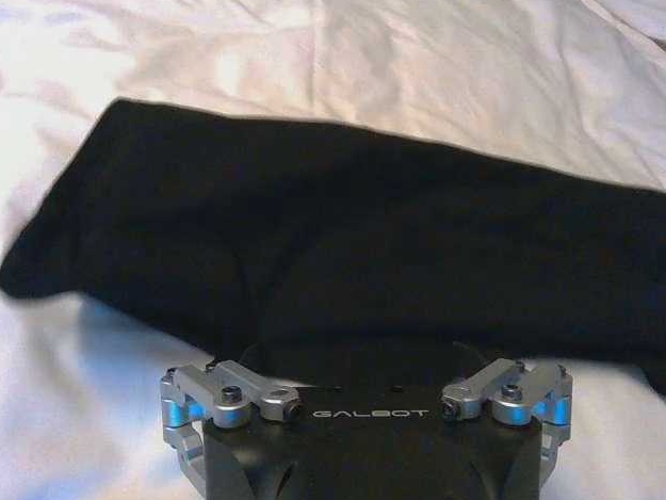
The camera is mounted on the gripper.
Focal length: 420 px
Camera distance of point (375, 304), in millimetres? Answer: 232 millimetres
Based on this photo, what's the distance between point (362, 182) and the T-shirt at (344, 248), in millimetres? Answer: 48 millimetres
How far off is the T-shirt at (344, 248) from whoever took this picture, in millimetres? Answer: 250 millimetres
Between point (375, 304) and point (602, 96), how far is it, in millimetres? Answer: 525 millimetres
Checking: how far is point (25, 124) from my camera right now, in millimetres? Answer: 280 millimetres
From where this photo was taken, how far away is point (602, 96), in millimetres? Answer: 558 millimetres
